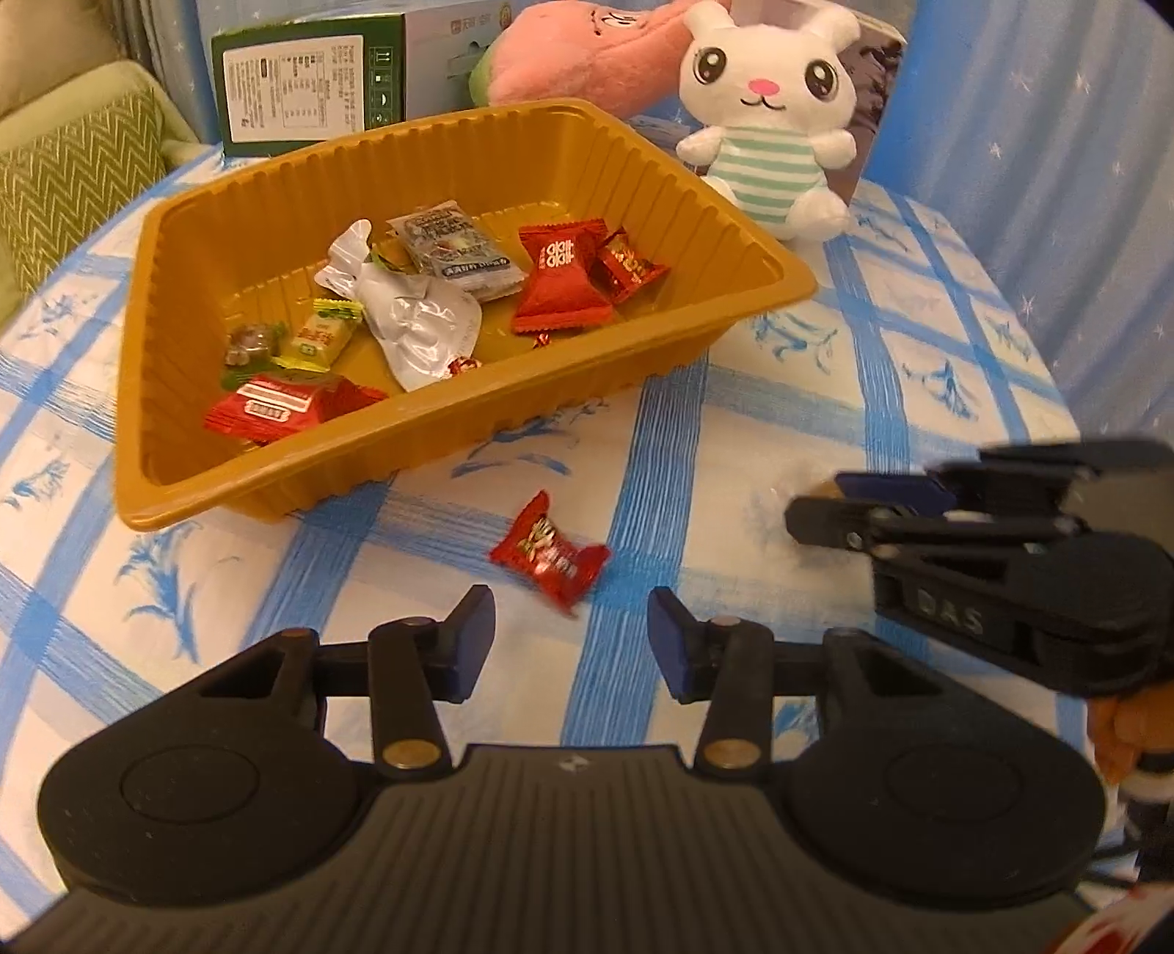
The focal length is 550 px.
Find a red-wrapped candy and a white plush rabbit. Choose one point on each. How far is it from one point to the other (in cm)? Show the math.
Red-wrapped candy: at (547, 551), depth ≈ 18.1 cm
White plush rabbit: at (771, 110), depth ≈ 28.1 cm
Difference across the image ≈ 28.9 cm
Depth difference = 28.1 - 18.1 = 10.0 cm
Straight-line distance = √(difference across the image² + depth difference²) = √(28.9² + 10.0²) = 30.6 cm
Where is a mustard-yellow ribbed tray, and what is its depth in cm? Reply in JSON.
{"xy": [469, 434], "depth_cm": 20.9}
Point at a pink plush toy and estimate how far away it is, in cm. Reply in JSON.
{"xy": [579, 62], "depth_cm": 34.3}
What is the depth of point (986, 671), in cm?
18.1
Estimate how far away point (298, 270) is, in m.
0.27
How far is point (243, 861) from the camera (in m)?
0.04
